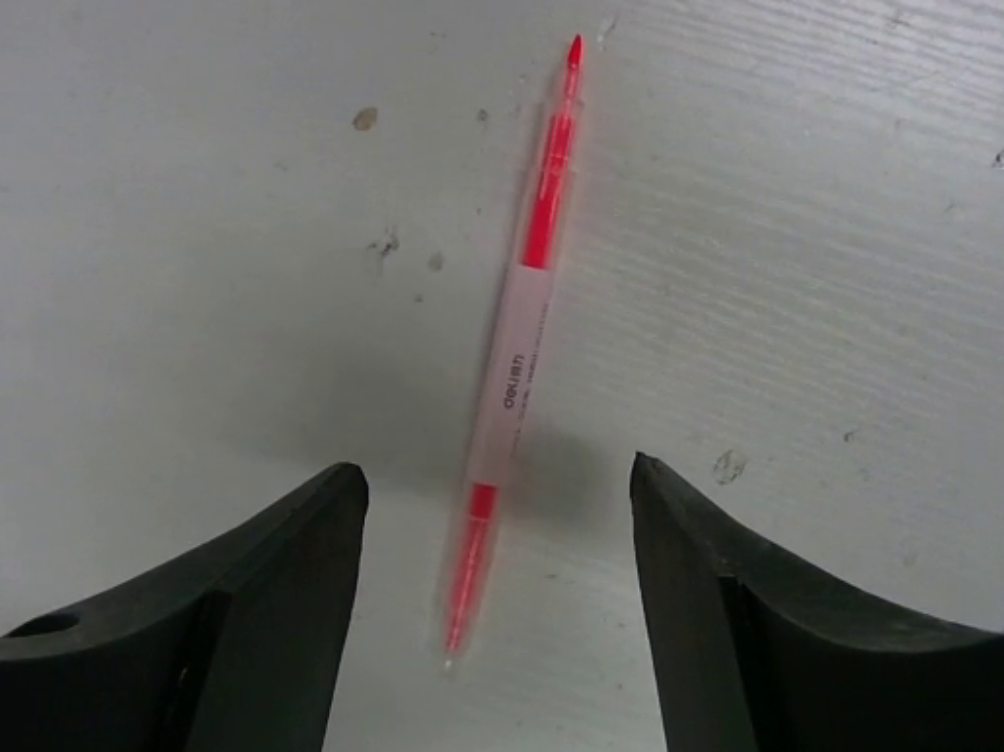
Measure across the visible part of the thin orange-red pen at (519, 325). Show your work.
True size ≈ 14.4 cm
Edge pixels: (446, 663), (581, 40)
Size in pixels = √((581 − 446)² + (663 − 40)²) = 637 px
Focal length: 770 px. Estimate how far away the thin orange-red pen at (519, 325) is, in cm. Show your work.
Depth = focal length × true size / size in pixels = 770 × 14.4 / 637 = 17.4 cm
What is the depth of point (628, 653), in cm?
18.4
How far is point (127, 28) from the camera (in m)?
0.16
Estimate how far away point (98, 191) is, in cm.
16.7
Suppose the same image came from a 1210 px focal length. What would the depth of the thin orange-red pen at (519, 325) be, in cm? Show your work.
Depth = focal length × true size / size in pixels = 1210 × 14.4 / 637 = 27.4 cm
